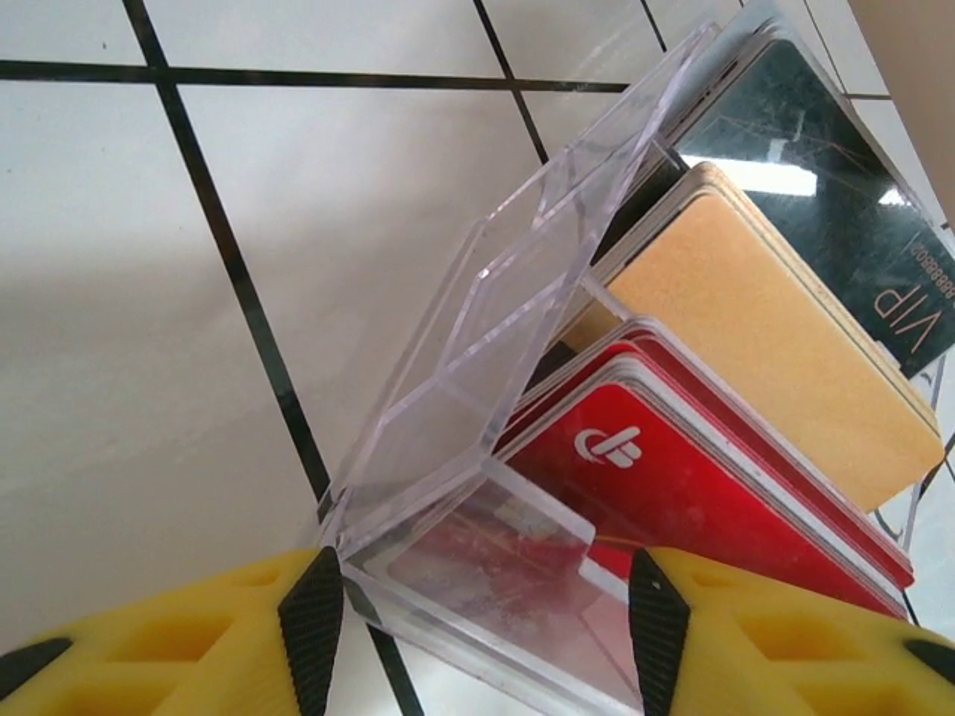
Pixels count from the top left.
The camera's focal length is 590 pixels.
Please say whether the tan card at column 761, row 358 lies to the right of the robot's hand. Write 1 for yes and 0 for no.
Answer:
1
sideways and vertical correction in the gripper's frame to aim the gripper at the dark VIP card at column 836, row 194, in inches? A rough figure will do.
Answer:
3 inches to the right, 2 inches up
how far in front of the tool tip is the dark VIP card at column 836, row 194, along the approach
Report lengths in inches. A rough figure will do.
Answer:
2 inches
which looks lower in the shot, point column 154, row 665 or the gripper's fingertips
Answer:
point column 154, row 665
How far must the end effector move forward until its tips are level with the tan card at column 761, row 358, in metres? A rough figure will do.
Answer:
0.03 metres
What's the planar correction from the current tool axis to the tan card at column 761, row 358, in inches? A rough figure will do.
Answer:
2 inches to the right, 1 inch up
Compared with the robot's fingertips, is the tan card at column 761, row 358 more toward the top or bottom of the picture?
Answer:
top
